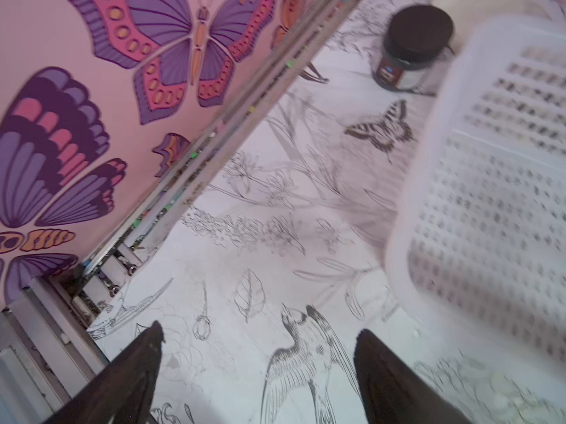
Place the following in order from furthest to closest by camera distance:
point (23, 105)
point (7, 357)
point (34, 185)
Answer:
point (7, 357), point (34, 185), point (23, 105)

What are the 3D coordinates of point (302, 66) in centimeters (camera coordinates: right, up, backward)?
(2.7, 20.2, -35.4)

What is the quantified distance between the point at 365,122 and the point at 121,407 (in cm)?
33.4

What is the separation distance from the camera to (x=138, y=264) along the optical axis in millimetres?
273

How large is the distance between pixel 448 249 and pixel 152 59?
36.9 centimetres

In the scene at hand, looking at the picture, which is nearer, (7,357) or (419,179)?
(419,179)

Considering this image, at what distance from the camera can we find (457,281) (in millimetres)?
263

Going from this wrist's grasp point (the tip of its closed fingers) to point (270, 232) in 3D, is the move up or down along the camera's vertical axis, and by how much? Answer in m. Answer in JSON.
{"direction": "up", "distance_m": 0.026}

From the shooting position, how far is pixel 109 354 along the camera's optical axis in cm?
24.4

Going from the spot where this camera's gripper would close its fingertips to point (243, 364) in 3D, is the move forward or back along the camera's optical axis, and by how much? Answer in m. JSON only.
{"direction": "forward", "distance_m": 0.147}

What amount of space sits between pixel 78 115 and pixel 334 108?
11.45 inches

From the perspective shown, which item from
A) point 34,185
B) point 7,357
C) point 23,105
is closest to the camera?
point 23,105

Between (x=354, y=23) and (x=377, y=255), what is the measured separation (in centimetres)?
32.9

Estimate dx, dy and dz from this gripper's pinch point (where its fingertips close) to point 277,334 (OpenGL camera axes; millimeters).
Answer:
(2, -71, -155)

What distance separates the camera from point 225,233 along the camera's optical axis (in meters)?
0.28

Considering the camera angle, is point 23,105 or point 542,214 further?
point 542,214

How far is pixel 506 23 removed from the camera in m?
0.22

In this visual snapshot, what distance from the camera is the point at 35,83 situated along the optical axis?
0.17 metres

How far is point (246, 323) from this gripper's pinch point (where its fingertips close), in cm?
17.3

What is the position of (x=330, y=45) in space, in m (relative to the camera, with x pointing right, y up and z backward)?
(0.069, 0.233, -0.359)

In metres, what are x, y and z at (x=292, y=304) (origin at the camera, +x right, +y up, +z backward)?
(0.008, -0.093, -0.259)

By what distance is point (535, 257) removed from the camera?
27.1 centimetres

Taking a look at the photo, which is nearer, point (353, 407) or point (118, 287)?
point (353, 407)

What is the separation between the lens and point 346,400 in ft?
0.78

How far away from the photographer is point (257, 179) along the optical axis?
0.980 ft

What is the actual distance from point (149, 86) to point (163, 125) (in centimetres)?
5.5

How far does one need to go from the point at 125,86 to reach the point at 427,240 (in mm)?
354
